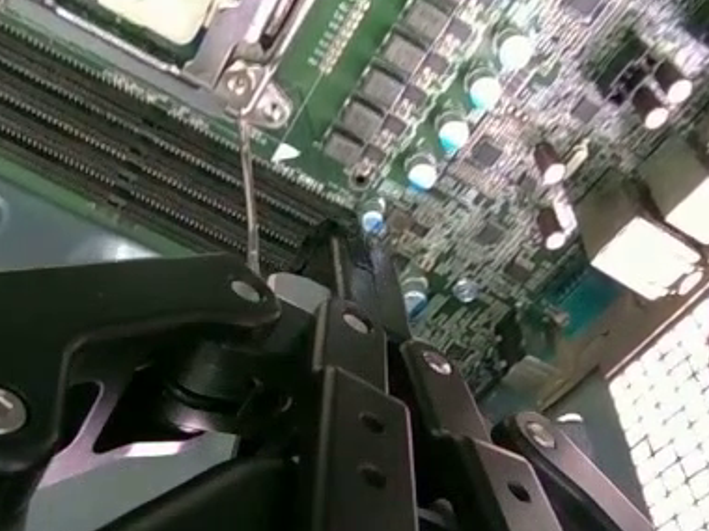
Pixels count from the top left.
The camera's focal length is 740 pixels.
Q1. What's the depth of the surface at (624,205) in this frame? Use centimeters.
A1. Around 20.5 centimetres.

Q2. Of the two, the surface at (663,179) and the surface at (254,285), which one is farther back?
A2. It would be the surface at (663,179).

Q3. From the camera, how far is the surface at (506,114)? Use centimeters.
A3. Roughly 21.3 centimetres.

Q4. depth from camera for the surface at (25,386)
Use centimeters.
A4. It's 7.4 centimetres away.

